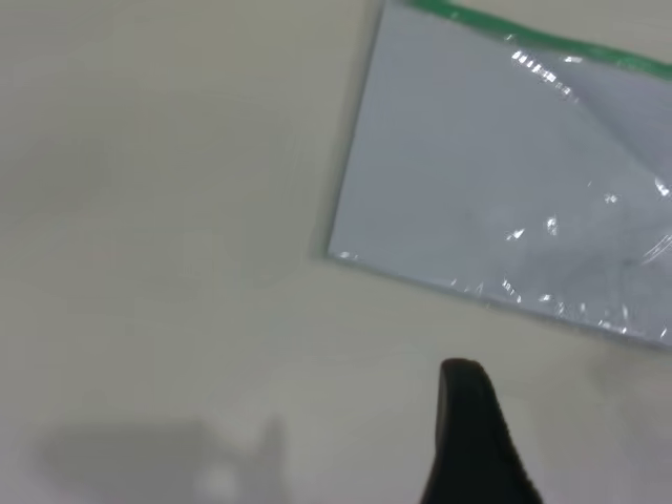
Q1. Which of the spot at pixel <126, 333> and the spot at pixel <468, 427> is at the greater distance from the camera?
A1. In terms of distance to the camera, between the spot at pixel <126, 333> and the spot at pixel <468, 427> the larger belongs to the spot at pixel <126, 333>.

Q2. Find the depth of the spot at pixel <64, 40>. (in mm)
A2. The spot at pixel <64, 40> is at a depth of 449 millimetres.

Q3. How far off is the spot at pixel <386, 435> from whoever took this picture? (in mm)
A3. Seen from the camera, the spot at pixel <386, 435> lies at a depth of 429 millimetres.

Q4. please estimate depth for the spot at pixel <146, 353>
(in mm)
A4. The camera is separated from the spot at pixel <146, 353> by 407 millimetres.

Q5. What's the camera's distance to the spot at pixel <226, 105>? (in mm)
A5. The spot at pixel <226, 105> appears at a camera distance of 463 millimetres.

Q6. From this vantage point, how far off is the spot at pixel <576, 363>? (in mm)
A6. The spot at pixel <576, 363> has a depth from the camera of 471 millimetres.

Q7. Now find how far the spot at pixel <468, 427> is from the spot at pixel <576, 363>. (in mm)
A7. The distance of the spot at pixel <576, 363> from the spot at pixel <468, 427> is about 407 millimetres.

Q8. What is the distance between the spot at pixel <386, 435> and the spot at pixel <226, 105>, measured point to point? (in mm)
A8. Going straight from the spot at pixel <386, 435> to the spot at pixel <226, 105> covers 257 millimetres.

